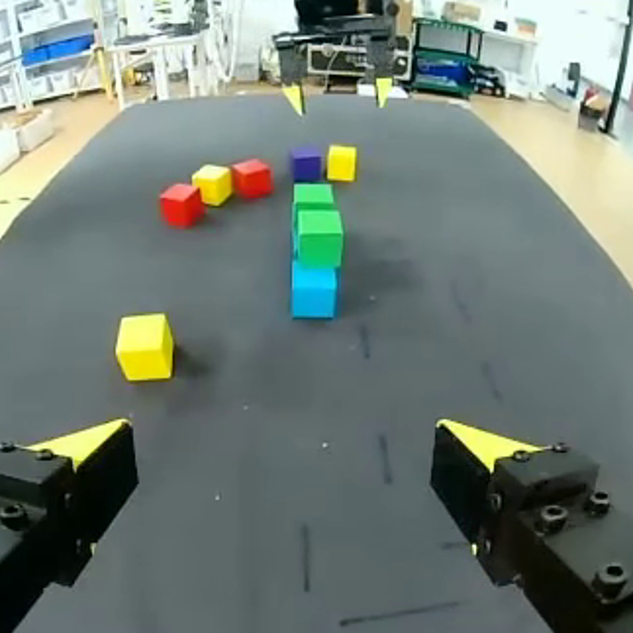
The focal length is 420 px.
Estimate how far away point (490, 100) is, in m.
3.613
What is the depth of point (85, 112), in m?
3.339
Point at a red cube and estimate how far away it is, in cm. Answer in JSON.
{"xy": [179, 202], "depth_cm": 37.3}
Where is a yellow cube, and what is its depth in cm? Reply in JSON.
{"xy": [144, 340], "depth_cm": 24.0}
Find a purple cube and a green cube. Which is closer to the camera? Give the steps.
Purple cube: at (306, 159), depth ~ 44.3 cm
Green cube: at (318, 228), depth ~ 27.9 cm
Comparison: 27.9 < 44.3
Closer to the camera: green cube
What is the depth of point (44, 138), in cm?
283.8
